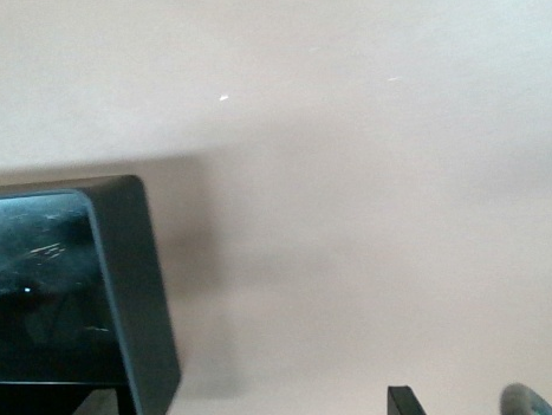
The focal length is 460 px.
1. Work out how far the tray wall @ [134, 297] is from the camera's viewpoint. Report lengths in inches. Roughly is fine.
14 inches
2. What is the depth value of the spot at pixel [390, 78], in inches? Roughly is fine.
14 inches
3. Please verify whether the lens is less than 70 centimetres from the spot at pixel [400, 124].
Yes
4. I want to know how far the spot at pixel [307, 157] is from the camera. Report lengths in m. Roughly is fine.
0.40 metres
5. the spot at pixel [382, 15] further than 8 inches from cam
Yes
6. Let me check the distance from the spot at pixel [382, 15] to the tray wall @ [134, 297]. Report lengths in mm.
293 millimetres
